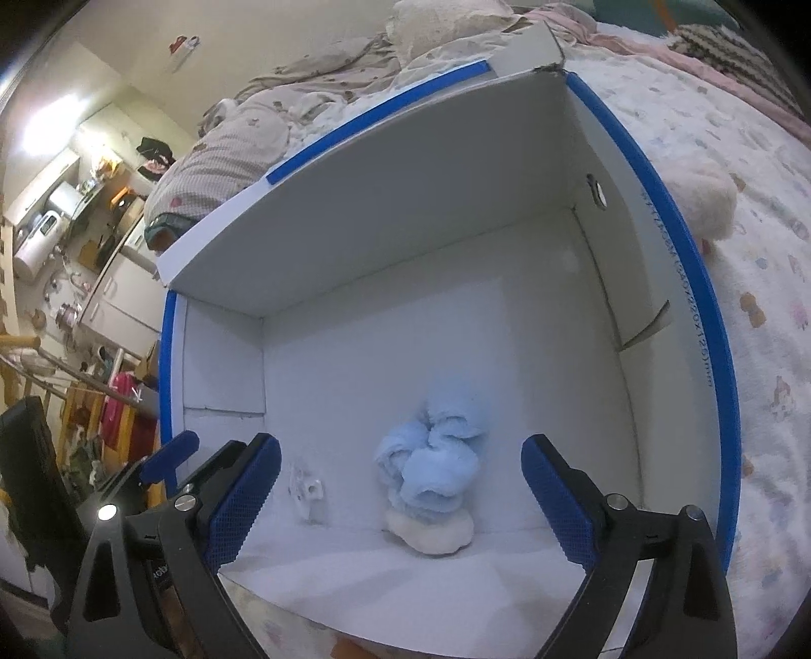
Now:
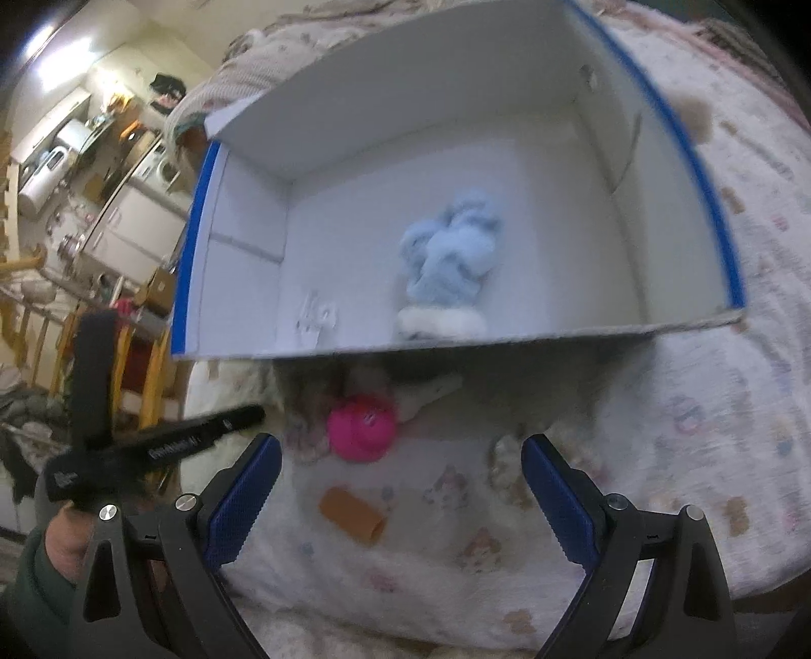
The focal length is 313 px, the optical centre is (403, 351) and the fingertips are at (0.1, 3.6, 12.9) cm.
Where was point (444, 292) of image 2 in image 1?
[426, 514]
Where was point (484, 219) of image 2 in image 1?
[466, 437]
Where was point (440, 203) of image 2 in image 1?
[420, 388]
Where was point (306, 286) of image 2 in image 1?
[292, 451]
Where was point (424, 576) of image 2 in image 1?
out of view
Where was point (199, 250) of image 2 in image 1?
[176, 421]
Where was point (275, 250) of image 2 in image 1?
[255, 407]
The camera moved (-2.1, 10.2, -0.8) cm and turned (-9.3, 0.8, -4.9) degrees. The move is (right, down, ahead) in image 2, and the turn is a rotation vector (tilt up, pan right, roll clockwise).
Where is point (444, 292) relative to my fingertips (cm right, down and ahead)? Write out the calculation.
In image 1: (426, 514)
Lens distortion: too large to triangulate
Depth by eye ≈ 18.5 cm
Right of the camera = (x - centre x) * depth / focal length = (444 - 403) * 18.5 / 313 = 2.4 cm
Down from the camera = (y - centre y) * depth / focal length = (292 - 351) * 18.5 / 313 = -3.5 cm
Offset = (right, down, depth) - fingertips = (2.4, -3.5, 18.5) - (0.1, 3.6, 12.9) = (2.3, -7.1, 5.6) cm
Between the fingers? no
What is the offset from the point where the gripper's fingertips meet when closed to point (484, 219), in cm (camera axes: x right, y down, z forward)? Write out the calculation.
In image 1: (466, 437)
Lens distortion: too large to triangulate
Depth by eye ≈ 17.4 cm
Right of the camera ≈ 5.0 cm
Down from the camera ≈ -8.1 cm
Offset = (right, down, depth) - fingertips = (5.0, -8.1, 17.4) - (0.1, 3.6, 12.9) = (4.9, -11.7, 4.5) cm
Between the fingers? no
